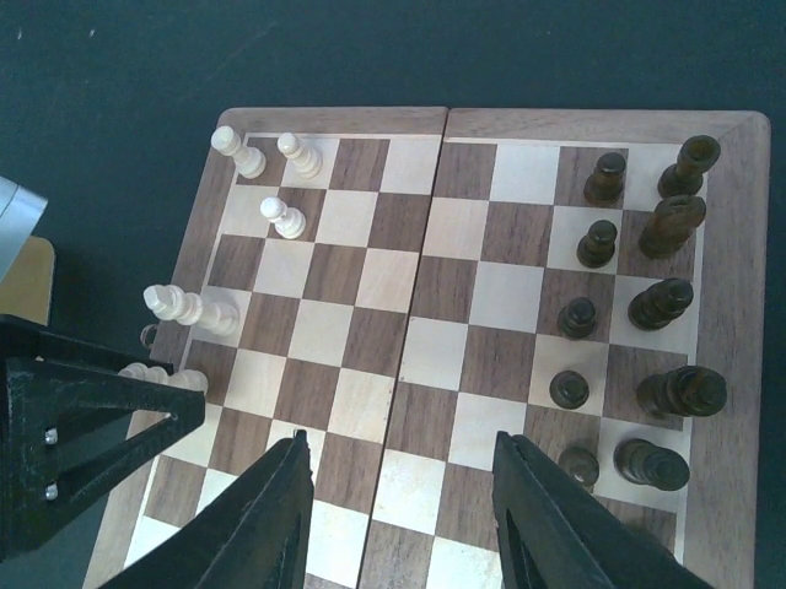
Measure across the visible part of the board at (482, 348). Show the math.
Real size ≈ 28.6 cm
Opposite edges: (155, 346), (760, 350)
Size in pixels = sqrt((760 - 155)^2 + (350 - 346)^2) = 605 px
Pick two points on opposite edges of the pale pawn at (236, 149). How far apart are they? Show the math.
Real size ≈ 3.3 cm
Opposite edges: (216, 129), (261, 173)
Size in pixels = sqrt((261 - 216)^2 + (173 - 129)^2) = 63 px
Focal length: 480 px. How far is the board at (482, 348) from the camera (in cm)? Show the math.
Depth = focal length * real size / size in pixels = 480 * 28.6 / 605 = 22.7 cm
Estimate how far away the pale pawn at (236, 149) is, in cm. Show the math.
Depth = focal length * real size / size in pixels = 480 * 3.3 / 63 = 25.1 cm
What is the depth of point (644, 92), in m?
0.25
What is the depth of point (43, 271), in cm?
32.6
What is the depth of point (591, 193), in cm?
21.3
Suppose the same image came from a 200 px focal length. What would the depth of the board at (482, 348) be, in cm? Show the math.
Depth = focal length * real size / size in pixels = 200 * 28.6 / 605 = 9.5 cm
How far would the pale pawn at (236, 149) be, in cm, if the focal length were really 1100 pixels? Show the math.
Depth = focal length * real size / size in pixels = 1100 * 3.3 / 63 = 57.6 cm
